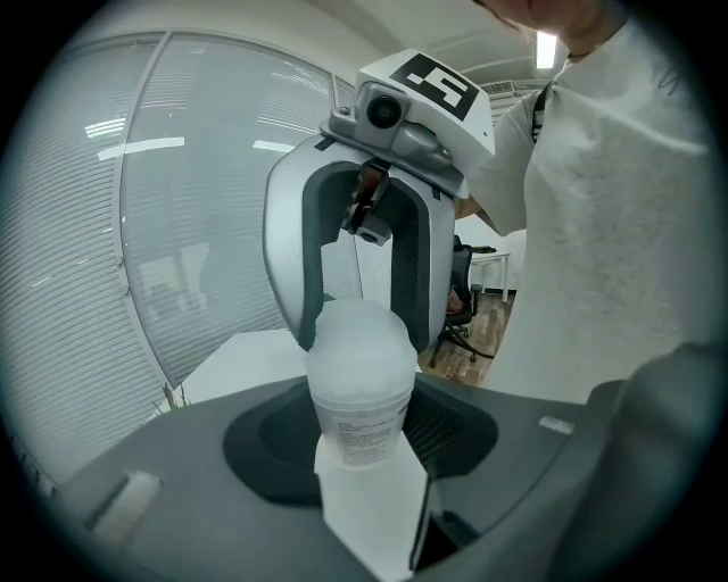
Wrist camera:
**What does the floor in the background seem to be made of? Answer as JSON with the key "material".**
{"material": "wood or wood-look planks"}

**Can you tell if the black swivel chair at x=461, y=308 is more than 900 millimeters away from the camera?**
Yes.

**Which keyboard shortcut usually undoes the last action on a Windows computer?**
Ctrl+Z

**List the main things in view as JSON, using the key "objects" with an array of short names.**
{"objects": ["translucent container", "grey and black gripper", "camera device with a black and white marker", "person in a light T-shirt", "office chair", "white table", "glass panels with blinds", "ceiling light"]}

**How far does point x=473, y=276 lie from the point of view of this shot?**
About 2843 millimeters.

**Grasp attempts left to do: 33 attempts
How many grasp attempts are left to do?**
There are 33 grasp attempts left to do.

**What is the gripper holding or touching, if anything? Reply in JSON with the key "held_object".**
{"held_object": "a translucent whitish plastic container with printed text on its side"}

